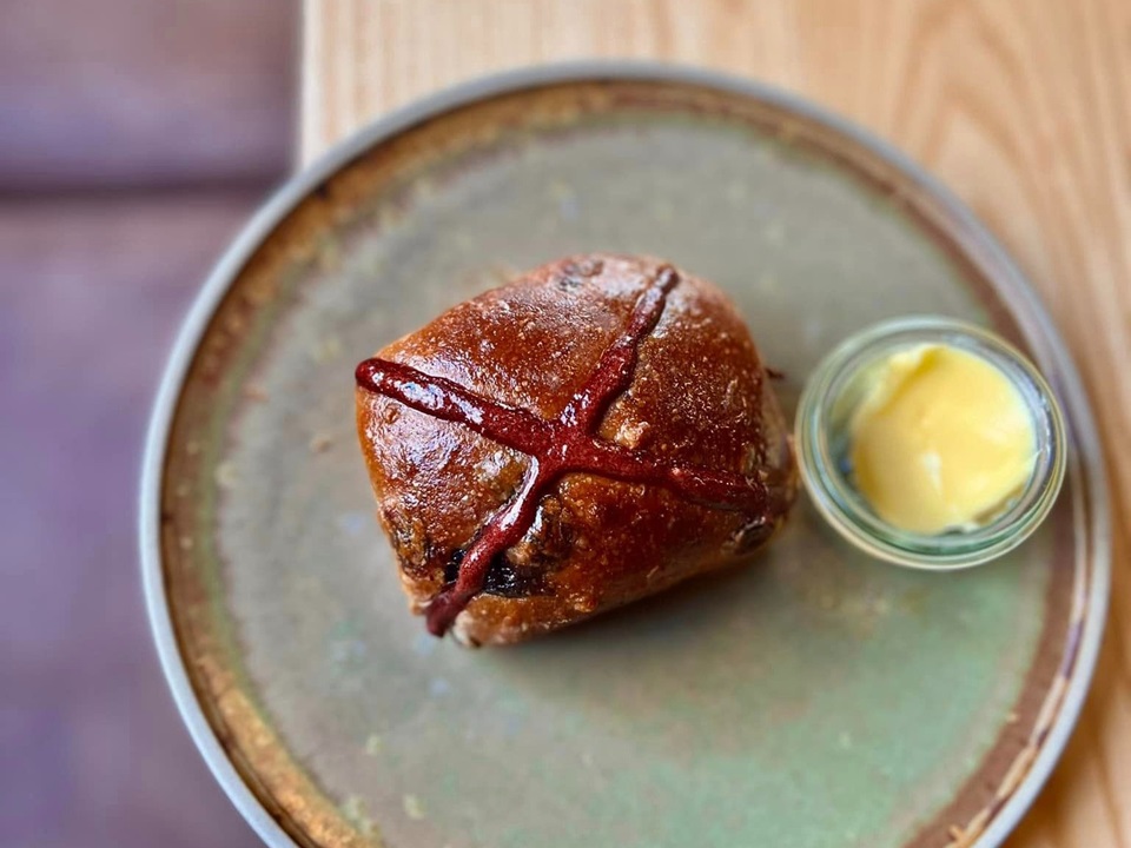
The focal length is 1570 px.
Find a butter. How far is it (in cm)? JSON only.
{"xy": [939, 441], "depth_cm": 37.4}
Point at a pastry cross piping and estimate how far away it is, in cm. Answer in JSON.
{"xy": [557, 445], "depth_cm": 33.6}
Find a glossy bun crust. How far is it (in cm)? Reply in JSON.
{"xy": [576, 510], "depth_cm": 33.8}
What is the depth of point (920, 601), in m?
0.383
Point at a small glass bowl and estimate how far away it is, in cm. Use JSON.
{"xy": [835, 446], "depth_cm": 38.7}
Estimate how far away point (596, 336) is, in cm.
34.8
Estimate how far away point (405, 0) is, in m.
0.425
